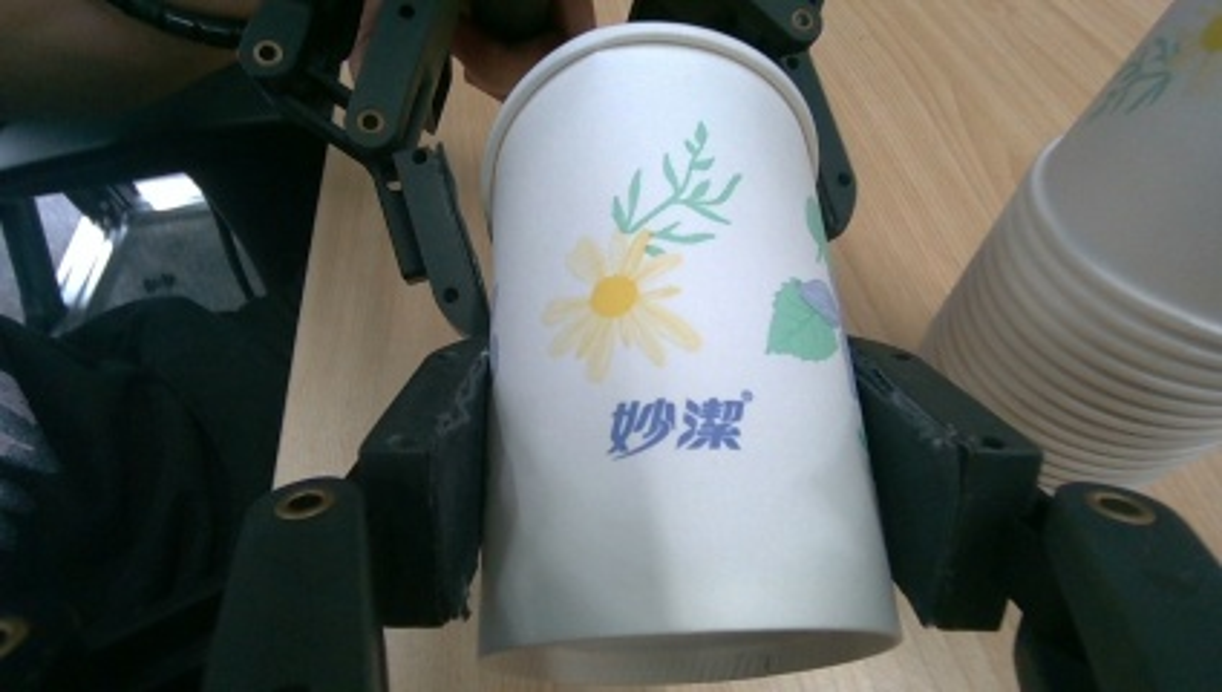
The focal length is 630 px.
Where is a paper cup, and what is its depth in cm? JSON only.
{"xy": [684, 555], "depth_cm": 6.3}
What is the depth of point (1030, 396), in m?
0.155
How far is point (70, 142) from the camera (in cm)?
36.4
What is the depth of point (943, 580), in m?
0.070
